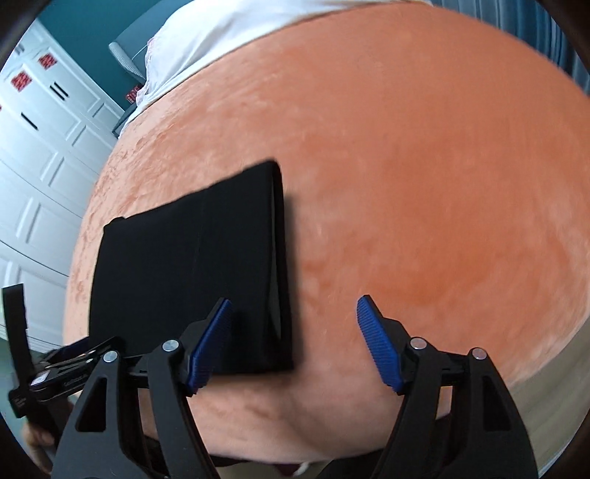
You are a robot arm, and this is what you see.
### quick q: the pants seen at (184, 265) under 8 cm from the cam? True or false?
False

### What's the depth to the bare blanket seen at (424, 184)?
About 16.7 cm

### Which of these is closer to the viewer: pixel (142, 280) or pixel (334, 327)?
Pixel (334, 327)

### What's the range from the camera to pixel (290, 304)?
About 16.8 cm

### Measure the straight-line distance from the bare blanket seen at (424, 184) to the pants seen at (184, 265).
About 21.4 cm

